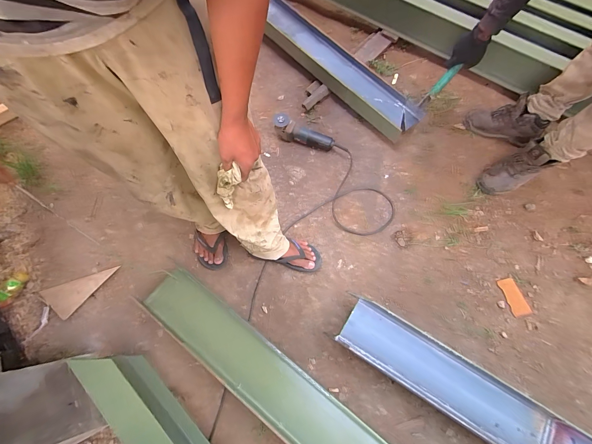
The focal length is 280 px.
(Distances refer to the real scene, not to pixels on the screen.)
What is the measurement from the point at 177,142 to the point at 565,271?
4.498 ft

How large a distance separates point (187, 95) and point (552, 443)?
1225 mm

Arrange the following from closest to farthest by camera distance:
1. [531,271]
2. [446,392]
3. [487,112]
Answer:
[446,392] → [531,271] → [487,112]

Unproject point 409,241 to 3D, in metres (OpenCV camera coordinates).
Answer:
(0.422, 0.074, 1.045)

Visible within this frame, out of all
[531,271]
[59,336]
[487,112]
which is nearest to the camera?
[59,336]

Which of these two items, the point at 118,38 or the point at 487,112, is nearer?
the point at 118,38

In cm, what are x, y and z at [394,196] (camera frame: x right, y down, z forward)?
(38.9, -10.2, 110.4)

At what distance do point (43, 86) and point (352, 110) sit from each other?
3.504ft

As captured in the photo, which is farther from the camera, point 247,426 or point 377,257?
point 377,257

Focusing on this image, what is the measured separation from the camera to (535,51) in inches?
46.62

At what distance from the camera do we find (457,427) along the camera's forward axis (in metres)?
0.84

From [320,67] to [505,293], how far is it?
3.925 ft

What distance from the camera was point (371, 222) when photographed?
1.07m

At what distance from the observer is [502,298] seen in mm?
975

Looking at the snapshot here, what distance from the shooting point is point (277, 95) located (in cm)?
134.4

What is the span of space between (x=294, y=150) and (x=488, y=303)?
0.92 m

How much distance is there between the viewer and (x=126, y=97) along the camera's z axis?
1.523ft

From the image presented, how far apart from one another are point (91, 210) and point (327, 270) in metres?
0.97

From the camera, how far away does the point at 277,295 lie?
3.201 feet

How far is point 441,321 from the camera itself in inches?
37.39

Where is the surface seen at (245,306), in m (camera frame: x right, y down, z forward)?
(-0.175, 0.291, 0.964)

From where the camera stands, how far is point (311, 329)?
930mm
